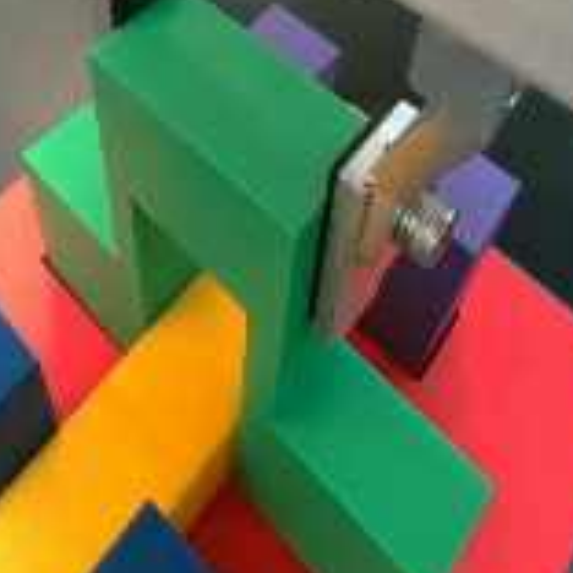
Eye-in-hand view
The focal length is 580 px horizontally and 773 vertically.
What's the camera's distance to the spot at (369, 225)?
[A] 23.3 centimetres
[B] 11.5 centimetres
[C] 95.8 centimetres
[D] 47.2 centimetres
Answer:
[B] 11.5 centimetres
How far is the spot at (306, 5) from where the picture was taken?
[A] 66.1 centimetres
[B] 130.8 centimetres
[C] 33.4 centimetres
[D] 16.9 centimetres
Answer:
[C] 33.4 centimetres
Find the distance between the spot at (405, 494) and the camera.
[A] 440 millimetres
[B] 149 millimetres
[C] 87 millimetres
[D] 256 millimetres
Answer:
[B] 149 millimetres
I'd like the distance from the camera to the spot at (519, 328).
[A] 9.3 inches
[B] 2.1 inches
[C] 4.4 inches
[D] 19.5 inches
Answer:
[A] 9.3 inches
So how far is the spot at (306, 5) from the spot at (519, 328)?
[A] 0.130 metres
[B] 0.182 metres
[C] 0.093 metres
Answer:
[B] 0.182 metres
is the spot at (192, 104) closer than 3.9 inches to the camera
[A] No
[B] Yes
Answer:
[A] No
